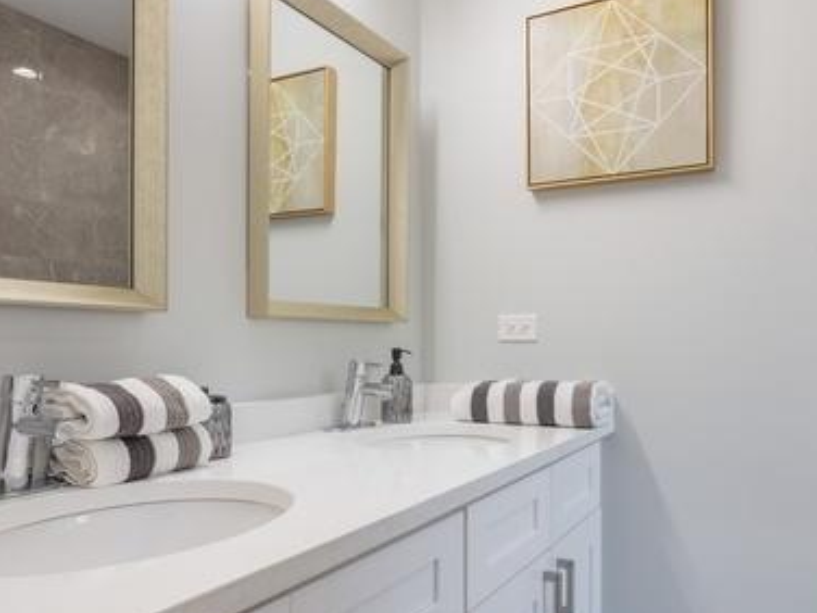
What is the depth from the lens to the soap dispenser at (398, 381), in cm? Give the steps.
Edges: (397, 346), (396, 423)
True size across the view ≈ 18.7 cm
Size in pixels = sqrt((397 - 396)^2 + (423 - 346)^2) = 77 px
Focal length ≈ 700 px
Distance = focal length * true size / size in pixels = 700 * 18.7 / 77 = 170.0 cm
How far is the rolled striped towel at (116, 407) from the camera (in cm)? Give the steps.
Edges: (45, 414), (211, 401)
True size across the view ≈ 23.2 cm
Size in pixels = sqrt((211 - 45)^2 + (414 - 401)^2) = 167 px
Distance = focal length * true size / size in pixels = 700 * 23.2 / 167 = 97.2 cm
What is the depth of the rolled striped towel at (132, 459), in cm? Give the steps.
Edges: (51, 467), (214, 446)
True size across the view ≈ 22.5 cm
Size in pixels = sqrt((214 - 51)^2 + (467 - 446)^2) = 164 px
Distance = focal length * true size / size in pixels = 700 * 22.5 / 164 = 96.0 cm
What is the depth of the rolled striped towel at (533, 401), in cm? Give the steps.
Edges: (451, 401), (615, 405)
True size across the view ≈ 38.3 cm
Size in pixels = sqrt((615 - 451)^2 + (405 - 401)^2) = 164 px
Distance = focal length * true size / size in pixels = 700 * 38.3 / 164 = 163.5 cm
